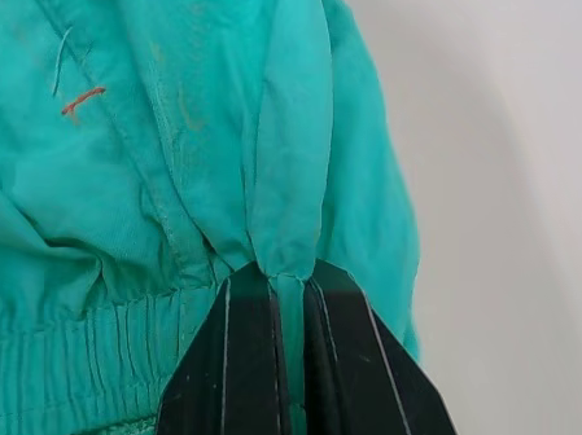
What is the distance between the camera and point <268, 175>? Round it. Don't use digits. Answer: nine centimetres
quick check: point <370, 330> or the elastic waistband at <143, 347> closer to cam? Answer: point <370, 330>
Tell me the distance between point <303, 132> and the elastic waistband at <143, 347>. Round it. Don't use digits. Answer: five centimetres
